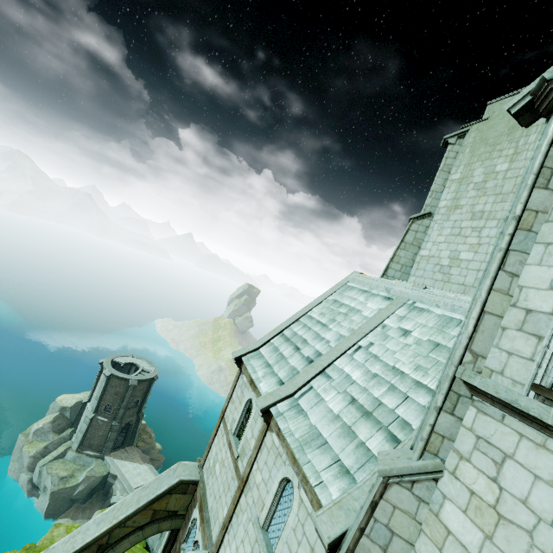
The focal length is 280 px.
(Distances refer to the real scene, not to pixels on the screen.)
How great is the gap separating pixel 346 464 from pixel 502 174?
12.3 metres

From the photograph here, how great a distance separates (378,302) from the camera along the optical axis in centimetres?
1144

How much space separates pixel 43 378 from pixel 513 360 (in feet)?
271

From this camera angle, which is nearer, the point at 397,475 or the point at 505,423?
the point at 505,423

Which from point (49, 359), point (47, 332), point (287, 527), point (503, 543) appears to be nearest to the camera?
point (503, 543)

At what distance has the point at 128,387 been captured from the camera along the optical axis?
34312 millimetres

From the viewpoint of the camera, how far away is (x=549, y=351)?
3744mm

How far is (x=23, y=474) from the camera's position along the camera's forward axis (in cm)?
3203

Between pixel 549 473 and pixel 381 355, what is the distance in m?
5.55

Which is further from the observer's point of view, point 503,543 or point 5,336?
point 5,336

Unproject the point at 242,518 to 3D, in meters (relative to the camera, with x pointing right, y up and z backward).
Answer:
(-1.11, -7.84, -8.98)

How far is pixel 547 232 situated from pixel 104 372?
134 ft

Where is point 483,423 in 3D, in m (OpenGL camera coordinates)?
(3.11, -2.22, -4.16)

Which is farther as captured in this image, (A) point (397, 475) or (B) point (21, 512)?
(B) point (21, 512)

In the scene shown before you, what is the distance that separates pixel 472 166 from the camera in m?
12.6

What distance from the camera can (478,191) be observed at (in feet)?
39.1

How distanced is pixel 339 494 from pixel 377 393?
9.00 ft

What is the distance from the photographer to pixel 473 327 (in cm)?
452

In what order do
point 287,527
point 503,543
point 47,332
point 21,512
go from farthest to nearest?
1. point 47,332
2. point 21,512
3. point 287,527
4. point 503,543

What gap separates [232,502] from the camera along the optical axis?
31.9ft

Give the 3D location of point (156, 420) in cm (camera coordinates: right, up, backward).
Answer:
(-2633, -3166, -6084)

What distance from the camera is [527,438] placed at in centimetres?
370

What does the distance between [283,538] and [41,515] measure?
3956 centimetres
